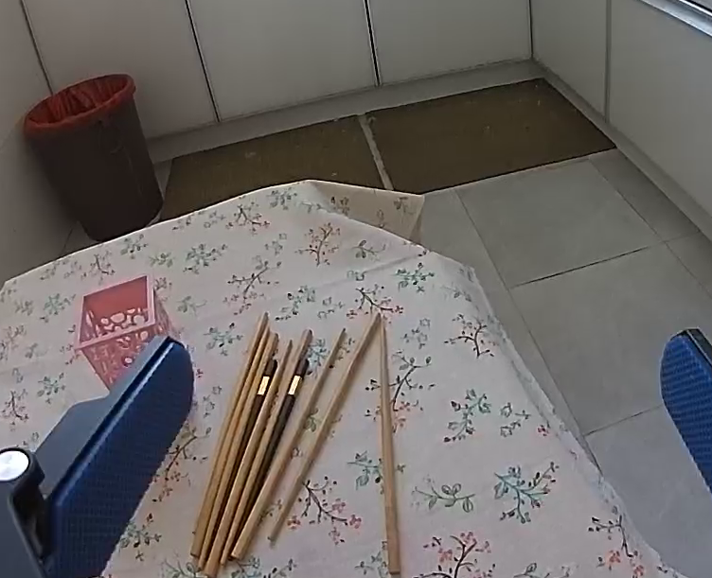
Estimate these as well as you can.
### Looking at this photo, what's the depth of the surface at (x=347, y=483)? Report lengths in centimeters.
Around 43 centimeters

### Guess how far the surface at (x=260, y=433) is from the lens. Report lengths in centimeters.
Around 47 centimeters

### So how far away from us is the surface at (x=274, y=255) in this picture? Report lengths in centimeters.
Around 64 centimeters

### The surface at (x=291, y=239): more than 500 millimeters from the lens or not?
Yes

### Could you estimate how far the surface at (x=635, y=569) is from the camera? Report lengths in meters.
Around 0.33 meters

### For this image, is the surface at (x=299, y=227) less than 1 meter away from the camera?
Yes

